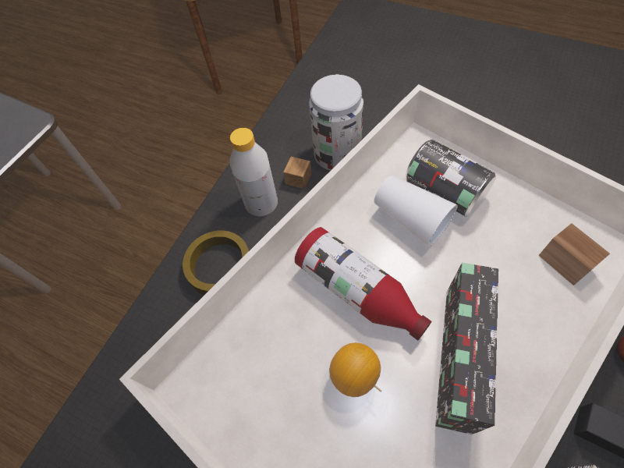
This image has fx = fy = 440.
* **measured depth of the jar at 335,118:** 62 centimeters
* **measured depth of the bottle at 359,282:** 55 centimeters
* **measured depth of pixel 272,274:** 64 centimeters
